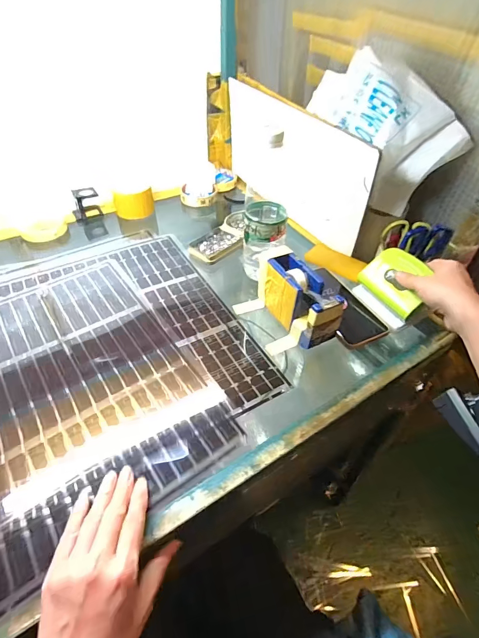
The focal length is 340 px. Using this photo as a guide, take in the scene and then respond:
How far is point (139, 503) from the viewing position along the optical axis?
31.7cm

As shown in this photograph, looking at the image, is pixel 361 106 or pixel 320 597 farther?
pixel 320 597

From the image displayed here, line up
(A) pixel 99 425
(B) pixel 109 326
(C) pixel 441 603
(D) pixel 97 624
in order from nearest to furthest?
(D) pixel 97 624 < (A) pixel 99 425 < (B) pixel 109 326 < (C) pixel 441 603

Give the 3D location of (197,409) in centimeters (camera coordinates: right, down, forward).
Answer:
(-4.9, 10.5, 40.0)

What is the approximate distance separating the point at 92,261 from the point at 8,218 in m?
0.32

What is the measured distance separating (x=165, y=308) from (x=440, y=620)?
3.560 ft

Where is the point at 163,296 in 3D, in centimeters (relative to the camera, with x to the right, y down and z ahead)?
(-11.8, -3.6, 53.9)

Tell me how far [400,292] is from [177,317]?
1.060 ft

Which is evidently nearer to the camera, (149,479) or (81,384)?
(149,479)

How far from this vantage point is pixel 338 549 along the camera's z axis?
1003 mm

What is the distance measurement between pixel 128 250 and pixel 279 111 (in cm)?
38.4

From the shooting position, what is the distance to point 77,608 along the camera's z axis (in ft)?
0.82

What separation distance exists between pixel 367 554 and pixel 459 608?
240mm

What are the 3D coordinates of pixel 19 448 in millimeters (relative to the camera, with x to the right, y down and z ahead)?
(-233, 137, 365)

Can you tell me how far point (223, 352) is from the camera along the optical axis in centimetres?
46.4

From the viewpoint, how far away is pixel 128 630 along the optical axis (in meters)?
0.26

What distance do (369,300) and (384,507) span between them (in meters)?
0.86

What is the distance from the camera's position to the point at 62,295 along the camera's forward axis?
534mm

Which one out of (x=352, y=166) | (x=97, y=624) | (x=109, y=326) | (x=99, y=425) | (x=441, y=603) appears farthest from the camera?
(x=441, y=603)

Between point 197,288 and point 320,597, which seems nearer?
point 197,288

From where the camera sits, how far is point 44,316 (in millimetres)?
502

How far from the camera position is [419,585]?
94.3 centimetres

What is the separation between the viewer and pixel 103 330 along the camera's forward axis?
0.48 metres
